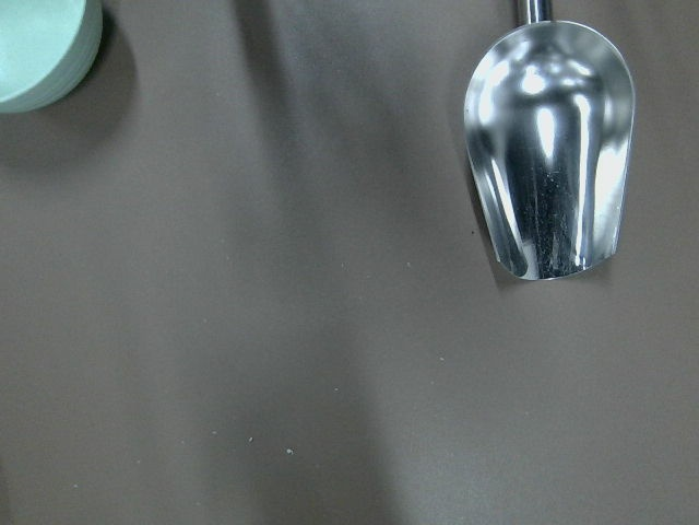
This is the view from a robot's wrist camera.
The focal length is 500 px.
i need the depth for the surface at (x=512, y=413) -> From the viewpoint of this photo, the surface at (x=512, y=413) is 313 mm away.
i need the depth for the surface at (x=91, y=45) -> From the viewpoint of this photo, the surface at (x=91, y=45) is 323 mm away.
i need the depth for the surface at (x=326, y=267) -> From the viewpoint of this photo, the surface at (x=326, y=267) is 331 mm away.
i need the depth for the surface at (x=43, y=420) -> From the viewpoint of this photo, the surface at (x=43, y=420) is 341 mm away.
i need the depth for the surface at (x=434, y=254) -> From the viewpoint of this photo, the surface at (x=434, y=254) is 325 mm away.
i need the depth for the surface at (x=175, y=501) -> From the viewpoint of this photo, the surface at (x=175, y=501) is 329 mm away.
